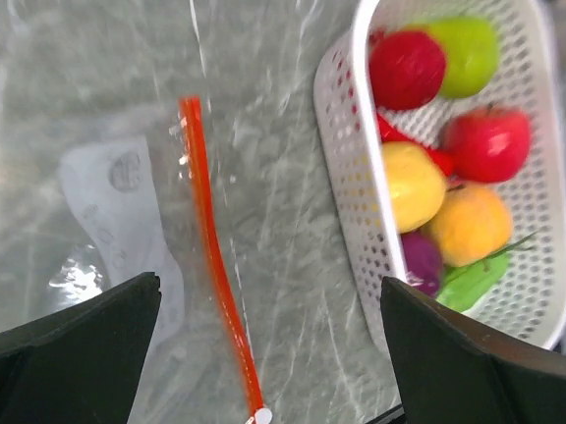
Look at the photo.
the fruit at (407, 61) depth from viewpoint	29.1 cm
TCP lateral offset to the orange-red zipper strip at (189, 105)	6.2 cm to the left
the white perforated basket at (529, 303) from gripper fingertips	38.1 cm
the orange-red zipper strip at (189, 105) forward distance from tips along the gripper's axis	15.5 cm
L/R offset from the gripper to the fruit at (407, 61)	9.7 cm to the right
